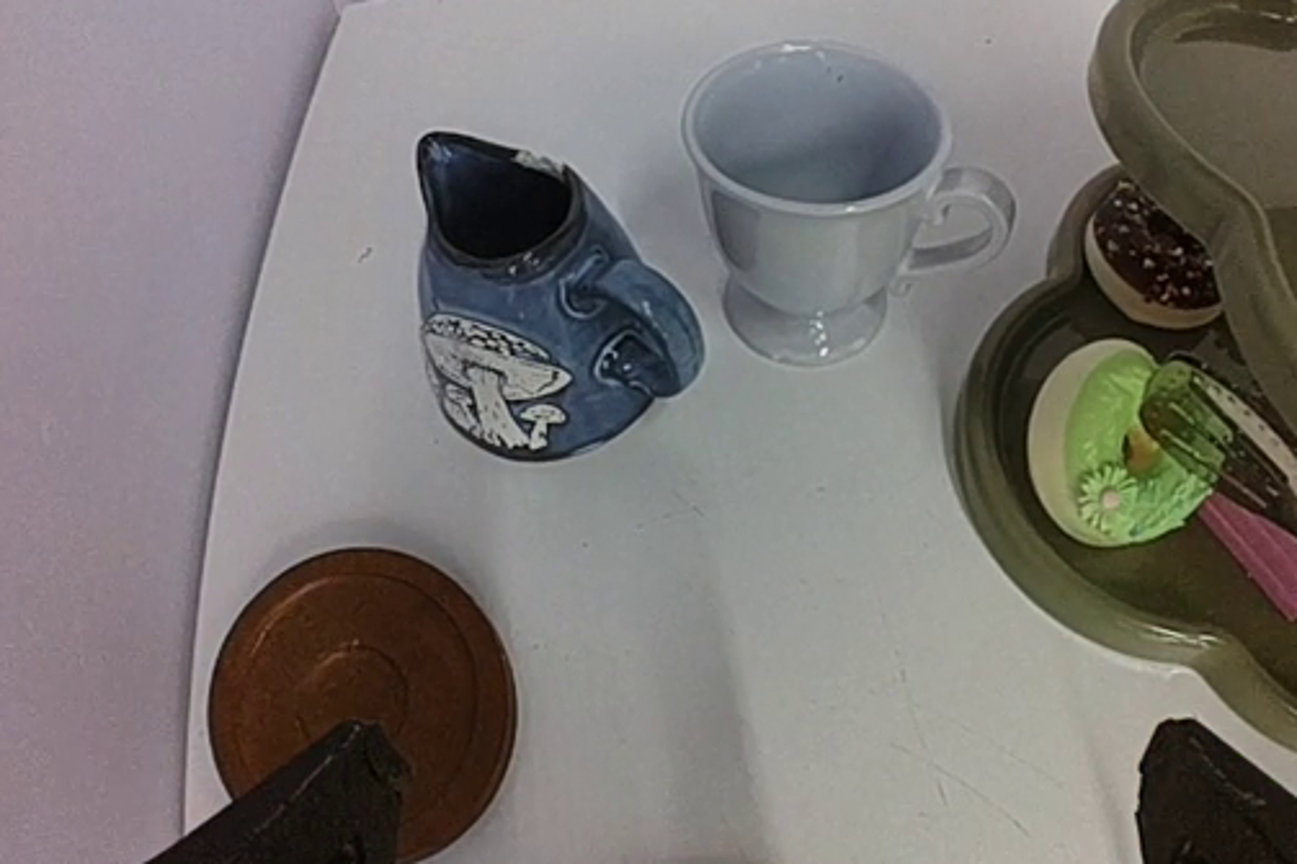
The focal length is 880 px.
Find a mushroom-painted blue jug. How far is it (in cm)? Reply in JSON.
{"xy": [529, 333], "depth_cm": 26.7}
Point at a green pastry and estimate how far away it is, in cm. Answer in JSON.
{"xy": [1084, 424], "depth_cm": 25.6}
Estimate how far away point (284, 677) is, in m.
0.25
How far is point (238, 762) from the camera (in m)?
0.23
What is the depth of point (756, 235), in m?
0.27
